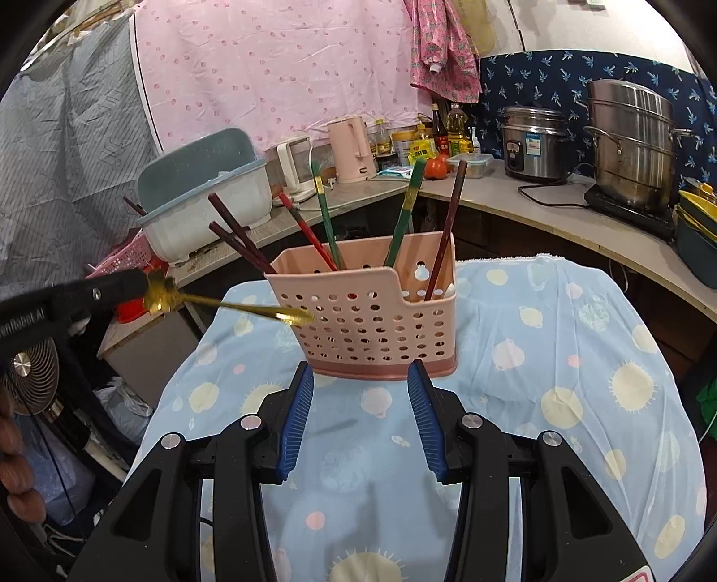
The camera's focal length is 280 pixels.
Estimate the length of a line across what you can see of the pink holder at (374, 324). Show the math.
Real size ≈ 16.1 cm
Opposite edges: (357, 239), (371, 379)
Size in pixels = √((371 − 357)² + (379 − 239)²) = 141 px
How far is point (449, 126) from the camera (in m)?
0.94
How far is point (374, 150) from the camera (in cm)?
105.6
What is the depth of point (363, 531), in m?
0.18
